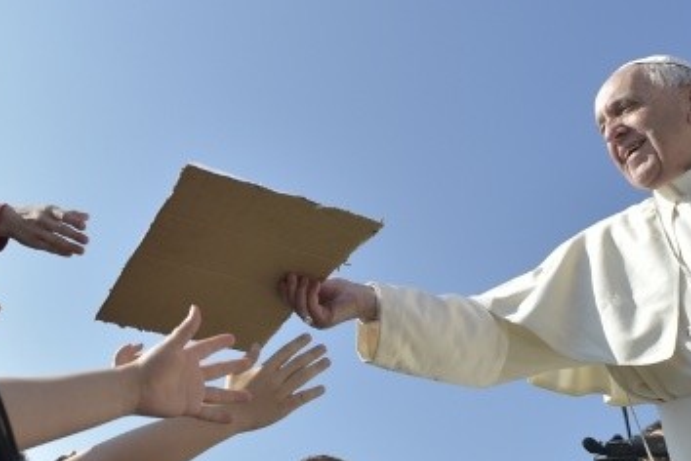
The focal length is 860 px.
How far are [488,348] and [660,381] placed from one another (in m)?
0.66

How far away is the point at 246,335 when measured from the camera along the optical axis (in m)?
3.07

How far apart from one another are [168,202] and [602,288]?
1985 mm

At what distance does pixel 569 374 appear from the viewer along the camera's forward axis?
4.06 meters

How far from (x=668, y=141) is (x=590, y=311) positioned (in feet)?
2.66

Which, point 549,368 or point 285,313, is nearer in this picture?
point 285,313

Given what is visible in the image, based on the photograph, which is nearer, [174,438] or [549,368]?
[174,438]

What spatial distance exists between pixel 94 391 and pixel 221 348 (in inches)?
15.6

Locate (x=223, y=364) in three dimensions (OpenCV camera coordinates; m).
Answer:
(-0.32, 0.35, 2.20)

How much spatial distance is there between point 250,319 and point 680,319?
5.24 feet

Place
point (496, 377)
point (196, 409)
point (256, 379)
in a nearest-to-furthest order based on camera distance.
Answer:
point (196, 409) < point (256, 379) < point (496, 377)

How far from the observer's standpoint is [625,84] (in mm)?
3820

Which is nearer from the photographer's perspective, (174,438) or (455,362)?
(174,438)

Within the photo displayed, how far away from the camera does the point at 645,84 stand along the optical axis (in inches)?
151

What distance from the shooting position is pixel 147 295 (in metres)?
2.77

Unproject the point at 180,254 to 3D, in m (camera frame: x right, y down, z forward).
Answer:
(-0.52, 0.08, 2.68)

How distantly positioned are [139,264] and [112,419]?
945 millimetres

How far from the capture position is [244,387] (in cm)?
246

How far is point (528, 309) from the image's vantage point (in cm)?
370

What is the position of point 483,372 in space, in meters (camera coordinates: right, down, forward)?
(0.57, 0.60, 3.68)

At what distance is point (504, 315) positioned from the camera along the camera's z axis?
12.3ft

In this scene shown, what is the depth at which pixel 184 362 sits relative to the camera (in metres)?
1.91

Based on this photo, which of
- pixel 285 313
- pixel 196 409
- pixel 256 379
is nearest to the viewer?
pixel 196 409
